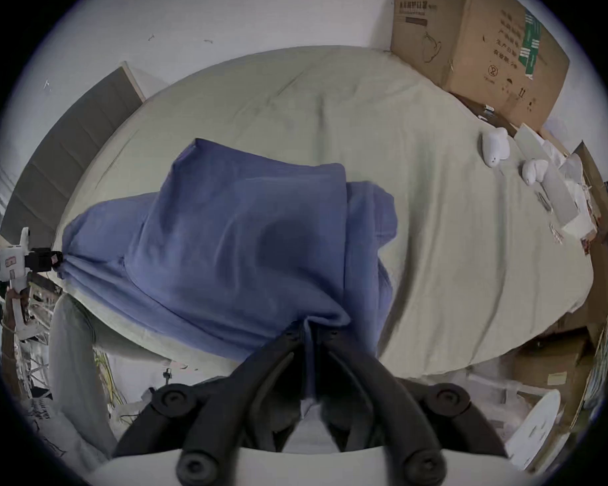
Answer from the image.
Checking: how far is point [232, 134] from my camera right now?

23.6 centimeters, roughly.

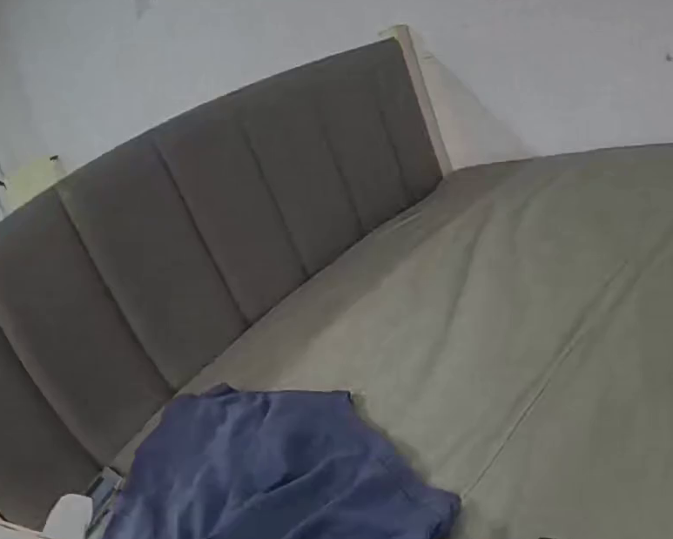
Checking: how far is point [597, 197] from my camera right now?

68.9 centimeters, roughly.

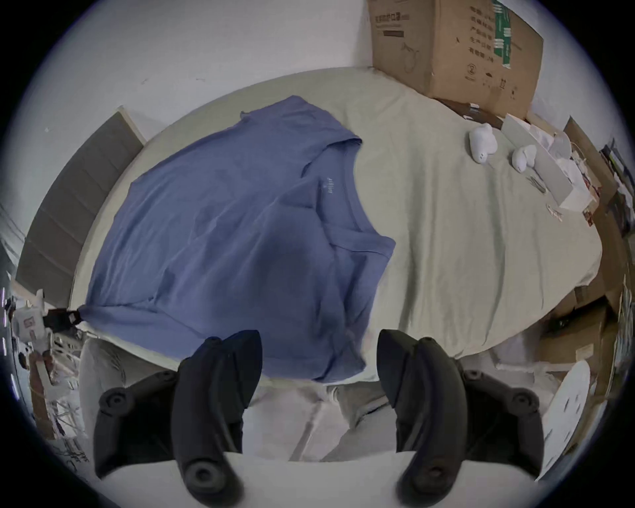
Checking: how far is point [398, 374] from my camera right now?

8.5 centimeters, roughly.

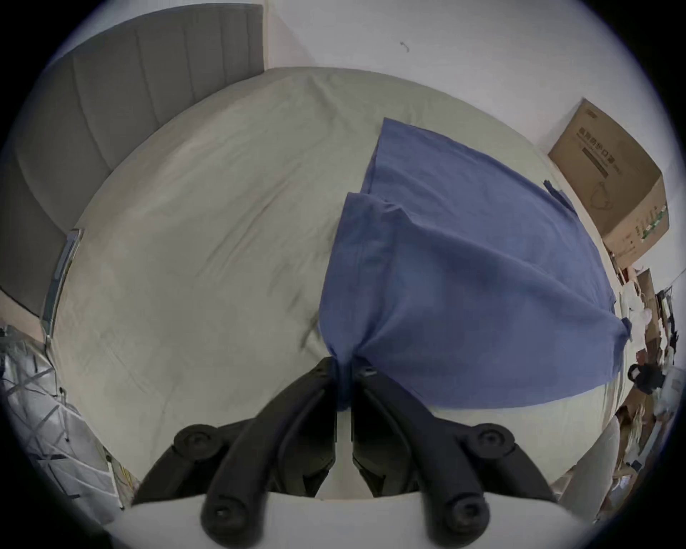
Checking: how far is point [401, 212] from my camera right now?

17.3 centimeters, roughly.

